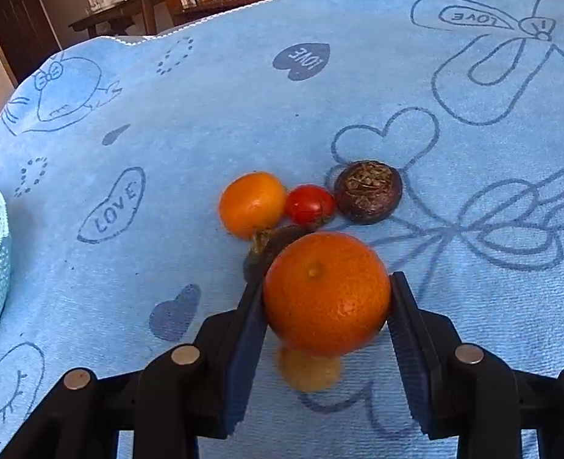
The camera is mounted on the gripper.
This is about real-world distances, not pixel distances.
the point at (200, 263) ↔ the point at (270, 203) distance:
6cm
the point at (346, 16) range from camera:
39cm
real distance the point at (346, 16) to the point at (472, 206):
32cm
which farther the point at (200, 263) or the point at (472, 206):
The point at (200, 263)
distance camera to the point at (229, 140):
30cm
